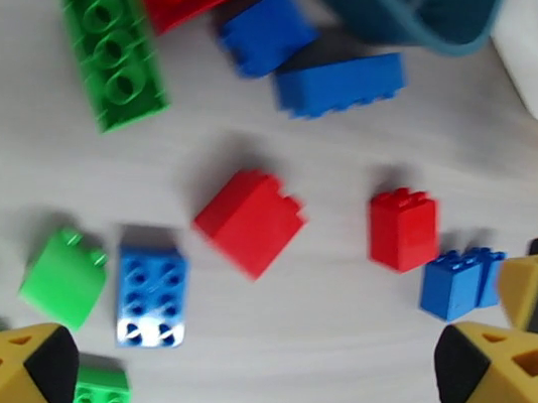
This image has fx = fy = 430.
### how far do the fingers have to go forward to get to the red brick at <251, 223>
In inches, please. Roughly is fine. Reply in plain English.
Estimated 4 inches.

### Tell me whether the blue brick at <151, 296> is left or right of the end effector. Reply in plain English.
Left.

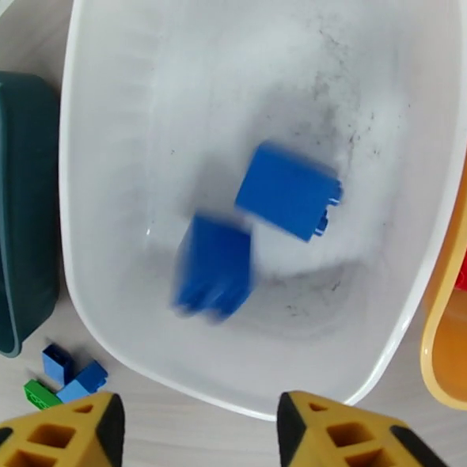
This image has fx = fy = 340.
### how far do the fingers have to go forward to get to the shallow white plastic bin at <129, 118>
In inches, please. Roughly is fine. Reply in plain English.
Estimated 5 inches.

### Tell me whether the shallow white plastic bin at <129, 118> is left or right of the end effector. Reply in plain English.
Left.

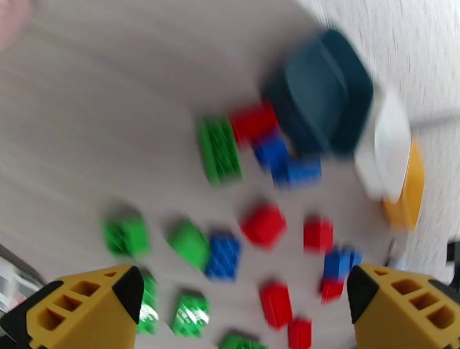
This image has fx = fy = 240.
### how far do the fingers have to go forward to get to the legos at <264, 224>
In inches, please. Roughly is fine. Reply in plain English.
Estimated 6 inches.

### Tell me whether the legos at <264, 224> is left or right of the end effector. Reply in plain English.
Right.

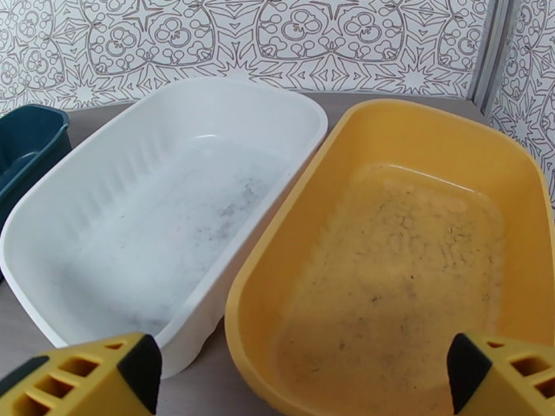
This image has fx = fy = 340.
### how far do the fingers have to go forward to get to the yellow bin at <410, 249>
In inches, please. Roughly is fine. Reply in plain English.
Estimated 5 inches.

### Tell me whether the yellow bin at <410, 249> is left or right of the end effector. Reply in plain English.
Right.

